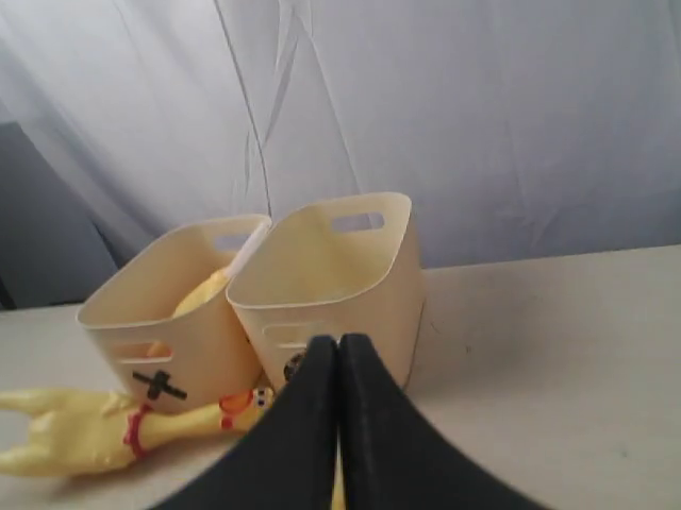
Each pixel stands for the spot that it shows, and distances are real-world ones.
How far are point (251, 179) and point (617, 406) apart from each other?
2.127 feet

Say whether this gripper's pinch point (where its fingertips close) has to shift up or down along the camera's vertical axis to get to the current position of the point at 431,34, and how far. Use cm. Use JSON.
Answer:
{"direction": "up", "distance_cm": 29.9}

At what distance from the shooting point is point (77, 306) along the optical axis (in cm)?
96.4

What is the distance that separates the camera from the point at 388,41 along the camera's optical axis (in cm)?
73.0

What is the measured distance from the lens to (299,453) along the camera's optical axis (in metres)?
0.07

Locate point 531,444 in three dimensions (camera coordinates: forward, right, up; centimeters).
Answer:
(45.4, 16.5, -18.2)

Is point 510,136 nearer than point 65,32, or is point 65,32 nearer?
point 510,136

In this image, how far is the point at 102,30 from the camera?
84.9 centimetres

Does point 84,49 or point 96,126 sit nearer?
point 84,49

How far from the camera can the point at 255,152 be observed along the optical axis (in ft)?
2.90

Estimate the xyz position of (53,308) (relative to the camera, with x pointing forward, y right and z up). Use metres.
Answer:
(0.979, -0.528, -0.141)

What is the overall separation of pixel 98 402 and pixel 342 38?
1.819 feet

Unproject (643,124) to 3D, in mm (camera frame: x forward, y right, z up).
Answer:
(694, 399, 142)

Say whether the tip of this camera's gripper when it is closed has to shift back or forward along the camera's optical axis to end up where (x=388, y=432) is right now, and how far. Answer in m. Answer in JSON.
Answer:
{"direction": "back", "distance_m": 0.043}

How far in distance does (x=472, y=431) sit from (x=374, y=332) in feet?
0.41

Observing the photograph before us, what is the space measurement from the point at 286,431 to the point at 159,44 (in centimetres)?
86.6

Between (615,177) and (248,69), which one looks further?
(248,69)

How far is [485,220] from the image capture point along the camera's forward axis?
0.83m

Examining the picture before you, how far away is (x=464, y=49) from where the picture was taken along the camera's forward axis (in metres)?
0.71

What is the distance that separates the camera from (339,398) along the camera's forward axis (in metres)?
0.10

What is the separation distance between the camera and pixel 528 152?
2.473 ft

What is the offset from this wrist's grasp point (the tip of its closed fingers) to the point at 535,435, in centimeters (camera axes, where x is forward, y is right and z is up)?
(34.1, 17.2, -14.5)

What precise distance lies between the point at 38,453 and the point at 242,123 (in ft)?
1.77

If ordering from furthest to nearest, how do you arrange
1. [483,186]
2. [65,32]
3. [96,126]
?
[96,126]
[65,32]
[483,186]

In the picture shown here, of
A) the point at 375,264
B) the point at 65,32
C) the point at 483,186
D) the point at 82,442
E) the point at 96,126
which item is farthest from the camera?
the point at 96,126

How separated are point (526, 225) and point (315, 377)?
0.78 m

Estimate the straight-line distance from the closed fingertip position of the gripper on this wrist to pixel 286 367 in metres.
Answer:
0.43
